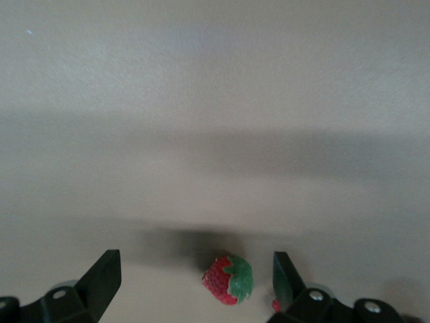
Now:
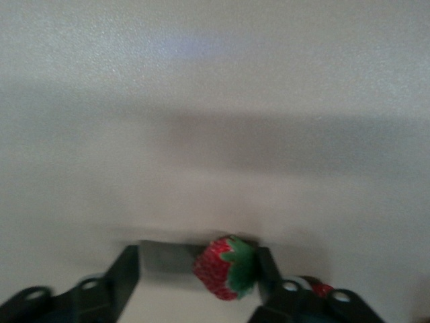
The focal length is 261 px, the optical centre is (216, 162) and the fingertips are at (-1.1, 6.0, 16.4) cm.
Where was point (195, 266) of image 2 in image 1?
[204, 278]
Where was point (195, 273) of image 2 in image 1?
[203, 283]
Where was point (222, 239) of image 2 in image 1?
[224, 256]
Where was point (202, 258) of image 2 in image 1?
[209, 272]
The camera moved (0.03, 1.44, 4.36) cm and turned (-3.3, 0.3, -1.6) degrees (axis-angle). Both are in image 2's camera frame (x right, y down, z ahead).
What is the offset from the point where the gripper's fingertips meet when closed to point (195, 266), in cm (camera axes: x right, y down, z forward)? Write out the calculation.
Match in image 1: (204, 278)
Lens distortion: small
Without the rotation = (204, 278) rotated by (3.3, -0.3, 1.6) degrees = (200, 260)
Shift in y = 260 - 266 = -6 px, too small to triangulate
Depth by eye ~ 14.9 cm
Right of the camera = (x - centre x) * depth / focal length = (195 - 216) * 14.9 / 261 = -1.2 cm
Down from the camera = (y - centre y) * depth / focal length = (266 - 162) * 14.9 / 261 = 5.9 cm
From the fingertips = (right, down, depth) - fingertips = (-1.2, 5.9, 14.9) - (-1.1, 6.0, 16.4) = (-0.1, -0.1, -1.5) cm
Between the fingers? yes
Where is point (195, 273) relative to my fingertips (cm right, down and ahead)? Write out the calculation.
Match in image 1: (203, 283)
Lens distortion: small
Without the rotation = (203, 283) rotated by (3.3, -0.3, 1.6) degrees = (199, 265)
Shift in y = 265 - 273 = -8 px, too small to triangulate
Depth by eye ~ 14.8 cm
Right of the camera = (x - centre x) * depth / focal length = (195 - 216) * 14.8 / 261 = -1.2 cm
Down from the camera = (y - centre y) * depth / focal length = (273 - 162) * 14.8 / 261 = 6.3 cm
From the fingertips = (right, down, depth) - fingertips = (-1.2, 6.3, 14.8) - (-1.1, 6.0, 16.4) = (-0.1, 0.3, -1.6) cm
Between the fingers? yes
